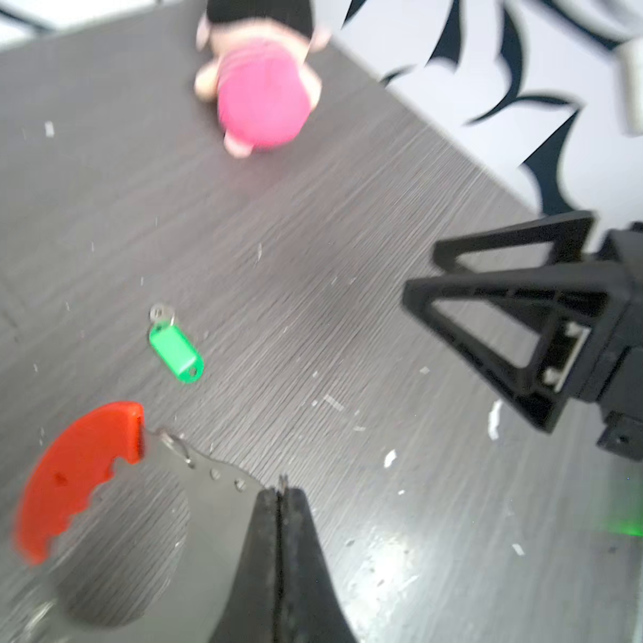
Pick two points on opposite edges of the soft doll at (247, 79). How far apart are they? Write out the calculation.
Physical span ≈ 12.6 cm
Edges: (195, 79), (319, 79)
Span in the image = 319 − 195 = 124 px
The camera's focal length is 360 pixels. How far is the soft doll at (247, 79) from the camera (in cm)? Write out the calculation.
Distance from the camera = focal length × physical span / span in the image = 360 × 12.6 / 124 = 36.6 cm
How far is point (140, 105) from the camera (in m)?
0.361
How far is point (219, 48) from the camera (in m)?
0.374
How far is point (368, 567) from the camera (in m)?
0.242
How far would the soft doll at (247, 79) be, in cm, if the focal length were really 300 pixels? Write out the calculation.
Distance from the camera = focal length × physical span / span in the image = 300 × 12.6 / 124 = 30.5 cm
